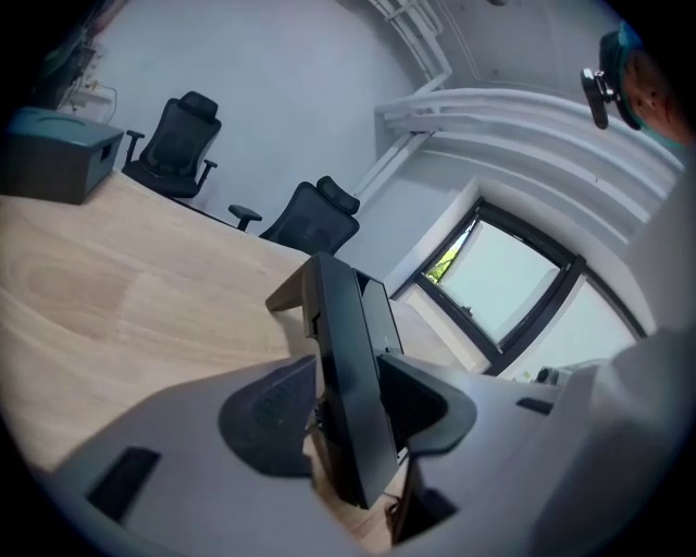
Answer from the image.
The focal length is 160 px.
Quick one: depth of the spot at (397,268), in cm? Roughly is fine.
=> About 114 centimeters
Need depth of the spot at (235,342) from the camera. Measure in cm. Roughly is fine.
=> About 12 centimeters
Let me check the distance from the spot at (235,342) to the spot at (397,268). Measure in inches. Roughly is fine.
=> About 44 inches
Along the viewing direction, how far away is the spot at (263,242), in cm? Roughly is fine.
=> About 29 centimeters
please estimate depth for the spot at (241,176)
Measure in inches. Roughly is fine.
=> About 46 inches
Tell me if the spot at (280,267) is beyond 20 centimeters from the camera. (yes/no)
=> Yes
